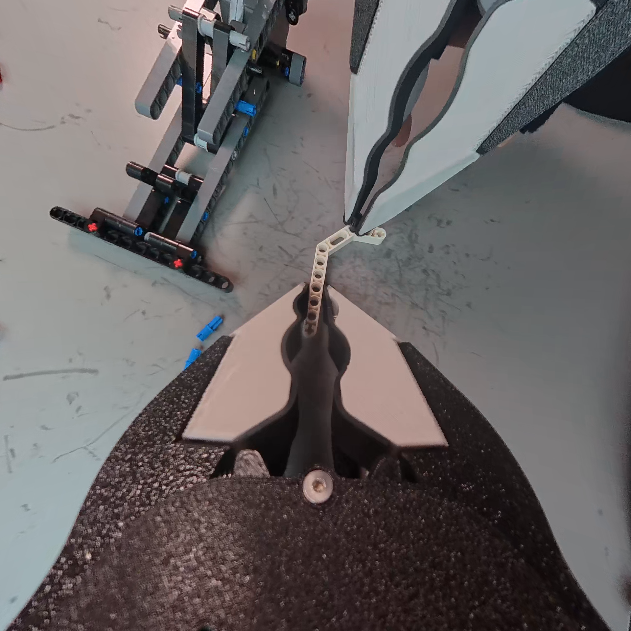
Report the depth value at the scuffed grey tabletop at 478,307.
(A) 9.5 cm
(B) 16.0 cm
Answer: B
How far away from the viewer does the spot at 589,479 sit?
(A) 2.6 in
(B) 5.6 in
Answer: B
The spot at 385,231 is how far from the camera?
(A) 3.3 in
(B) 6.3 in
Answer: B
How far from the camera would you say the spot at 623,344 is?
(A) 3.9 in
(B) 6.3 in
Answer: B
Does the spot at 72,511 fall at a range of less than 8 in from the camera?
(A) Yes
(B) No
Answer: A
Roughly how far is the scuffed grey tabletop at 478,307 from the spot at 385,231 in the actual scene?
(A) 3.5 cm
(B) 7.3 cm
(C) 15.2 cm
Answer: B
